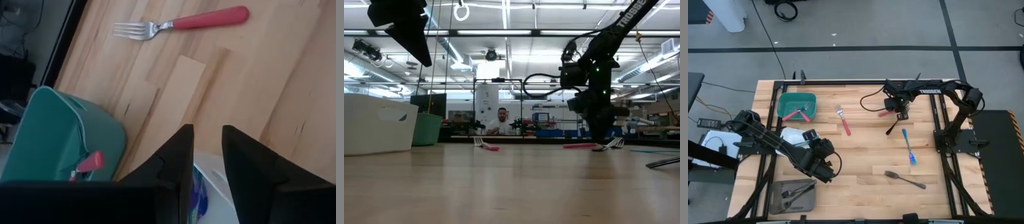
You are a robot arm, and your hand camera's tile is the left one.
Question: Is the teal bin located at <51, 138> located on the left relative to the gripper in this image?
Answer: Yes.

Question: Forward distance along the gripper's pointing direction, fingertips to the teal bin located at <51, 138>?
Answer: 234 millimeters.

